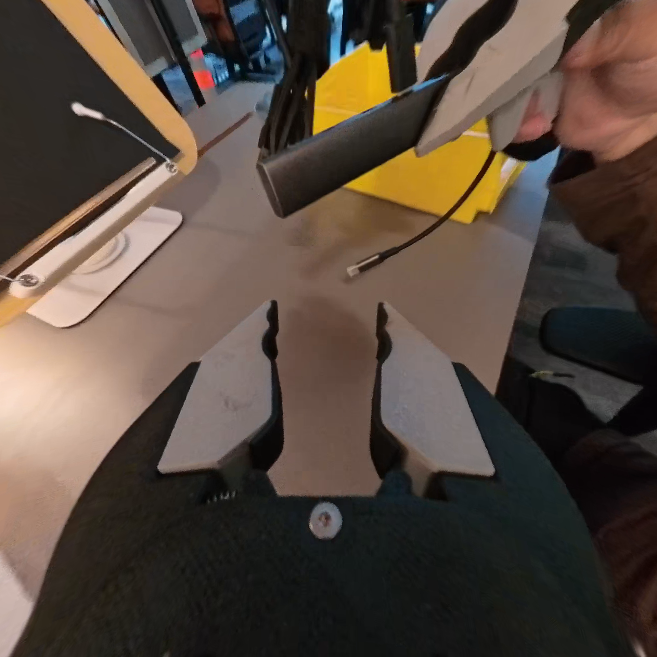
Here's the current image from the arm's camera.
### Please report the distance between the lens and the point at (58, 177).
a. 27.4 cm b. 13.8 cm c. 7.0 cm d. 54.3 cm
a

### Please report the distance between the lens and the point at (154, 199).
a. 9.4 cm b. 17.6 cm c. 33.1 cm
c

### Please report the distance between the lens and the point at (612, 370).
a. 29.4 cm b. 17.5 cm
a

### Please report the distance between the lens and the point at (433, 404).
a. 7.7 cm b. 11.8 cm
a

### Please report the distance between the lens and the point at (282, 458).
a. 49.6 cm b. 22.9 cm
b

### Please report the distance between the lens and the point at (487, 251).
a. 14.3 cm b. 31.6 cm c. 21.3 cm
b

